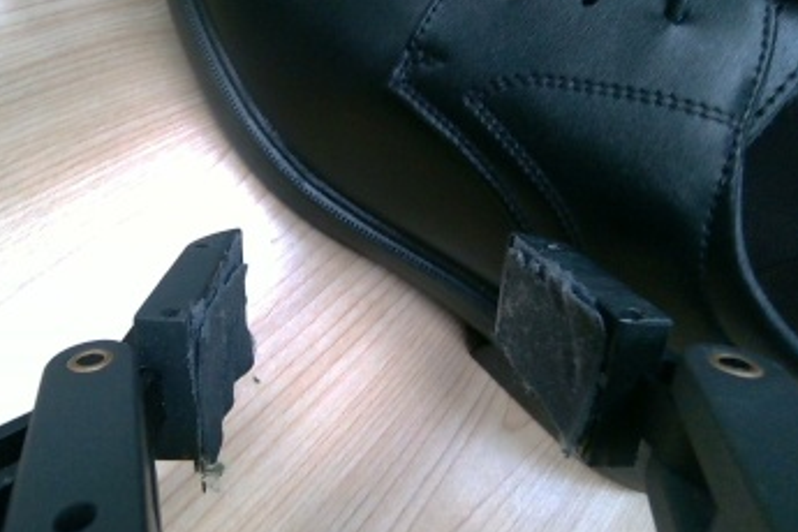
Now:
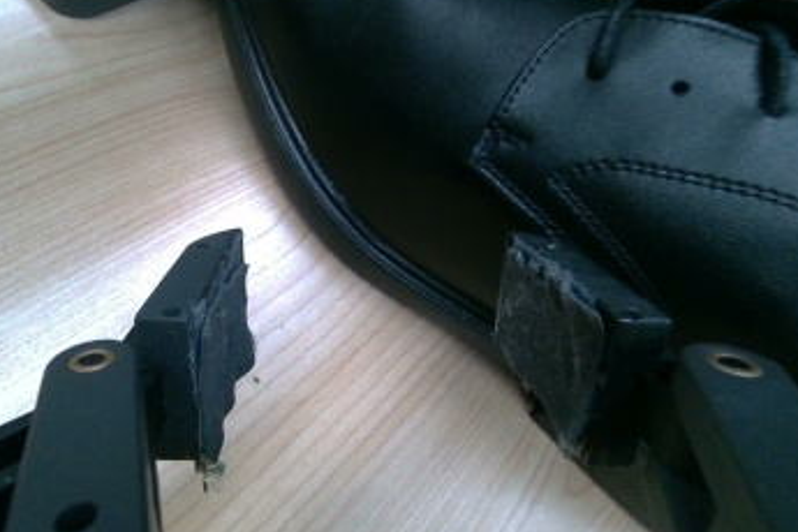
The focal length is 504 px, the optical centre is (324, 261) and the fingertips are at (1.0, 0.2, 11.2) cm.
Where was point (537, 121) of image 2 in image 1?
[453, 39]
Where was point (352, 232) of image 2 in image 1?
[288, 169]
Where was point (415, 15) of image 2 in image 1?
out of view
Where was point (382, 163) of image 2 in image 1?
[311, 94]
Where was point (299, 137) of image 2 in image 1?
[235, 77]
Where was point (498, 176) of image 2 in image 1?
[417, 98]
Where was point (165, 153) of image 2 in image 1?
[101, 94]
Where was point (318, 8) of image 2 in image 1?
out of view
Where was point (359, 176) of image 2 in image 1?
[293, 111]
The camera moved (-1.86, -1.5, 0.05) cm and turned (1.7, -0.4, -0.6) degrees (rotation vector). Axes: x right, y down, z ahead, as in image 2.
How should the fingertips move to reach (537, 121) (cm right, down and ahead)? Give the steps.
In image 1: (453, 39)
Lens distortion: small
Without the rotation = (453, 39) rotated by (-1.7, 0.4, 0.6) degrees = (457, 58)
Disparity in x = 457 − 537 = -80 px
Pixels from centre = 457 − 324 = 133 px
Depth = (focal length × move right − pixels from centre × move ahead) ÷ disparity = (504 × (-1.86) − 133 × 0.05) ÷ (-80) = (-937.44 − 6.65) ÷ (-80) = -944.09 ÷ (-80) = 11.8 cm
Right of the camera = (x − centre x) × depth ÷ focal length = (537 − 324) × 11.8 ÷ 504 = 5.0 cm
Down from the camera = (y − centre y) × depth ÷ focal length = (121 − 261) × 11.8 ÷ 504 = -3.3 cm
From the fingertips = (right, down, depth) − fingertips = (5.0, -3.3, 11.8) − (1.0, 0.2, 11.2) = (4.0, -3.5, 0.6) cm
If I closed now, would that point be between the fingertips? no
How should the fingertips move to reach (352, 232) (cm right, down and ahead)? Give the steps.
In image 1: (288, 169)
Lens distortion: small
Without the rotation = (288, 169) rotated by (-1.7, 0.4, 0.6) degrees = (293, 184)
Disparity in x = 293 − 352 = -59 px
Pixels from centre = 293 − 324 = -31 px
Depth = (focal length × move right − pixels from centre × move ahead) ÷ disparity = (504 × (-1.86) − (-31) × 0.05) ÷ (-59) = (-937.44 − (-1.55)) ÷ (-59) = -935.89 ÷ (-59) = 15.9 cm
Right of the camera = (x − centre x) × depth ÷ focal length = (352 − 324) × 15.9 ÷ 504 = 0.9 cm
Down from the camera = (y − centre y) × depth ÷ focal length = (232 − 261) × 15.9 ÷ 504 = -0.9 cm
From the fingertips = (right, down, depth) − fingertips = (0.9, -0.9, 15.9) − (1.0, 0.2, 11.2) = (-0.1, -1.1, 4.7) cm
If I closed now, would that point be between the fingertips? no
